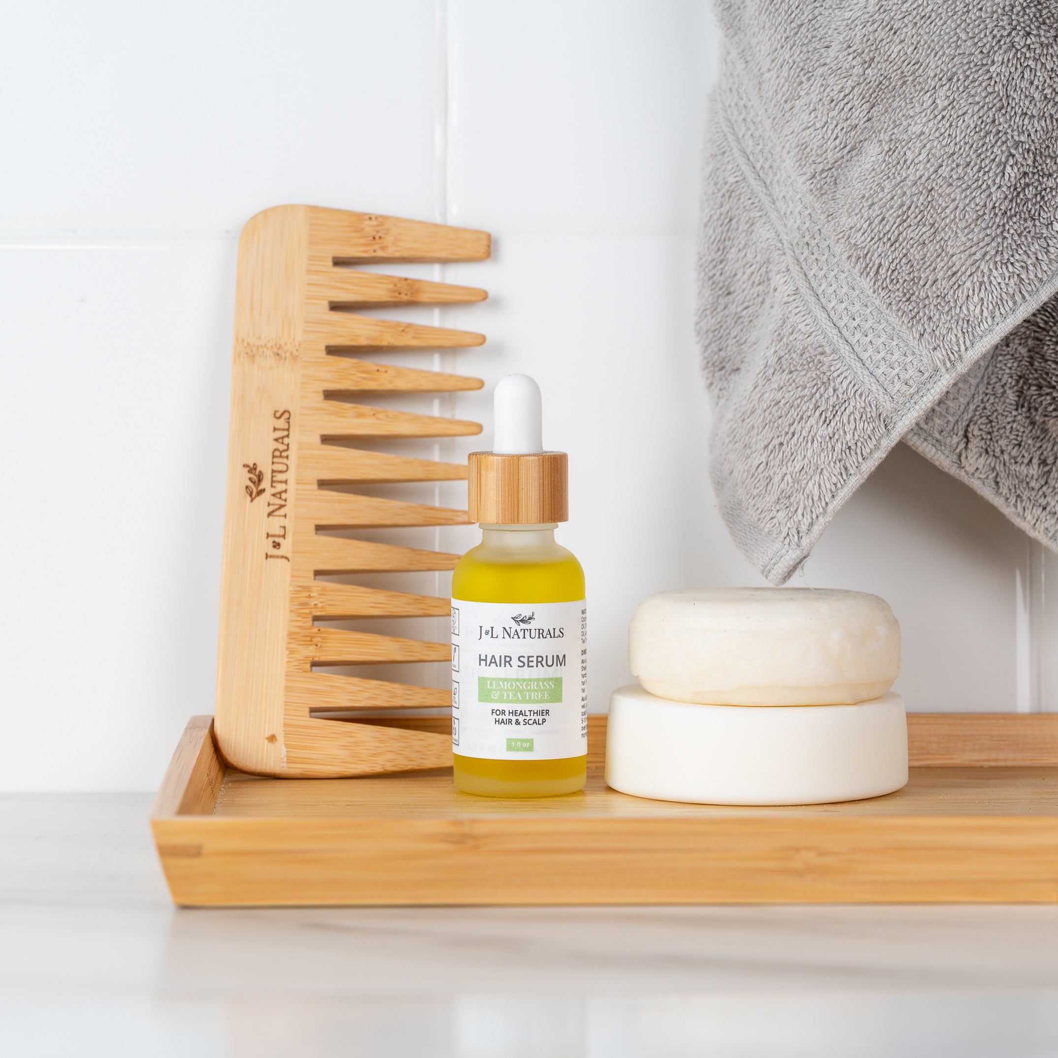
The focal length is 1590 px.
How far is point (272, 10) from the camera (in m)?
0.447
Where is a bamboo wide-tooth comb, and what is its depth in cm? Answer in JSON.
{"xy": [299, 493], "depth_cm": 43.0}
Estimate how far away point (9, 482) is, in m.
0.447
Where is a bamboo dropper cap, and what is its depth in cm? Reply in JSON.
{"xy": [517, 463], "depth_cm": 38.8}
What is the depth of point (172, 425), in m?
0.448
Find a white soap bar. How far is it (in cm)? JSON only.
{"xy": [755, 751], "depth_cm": 37.4}
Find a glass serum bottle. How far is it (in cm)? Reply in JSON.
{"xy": [518, 619], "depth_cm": 38.4}
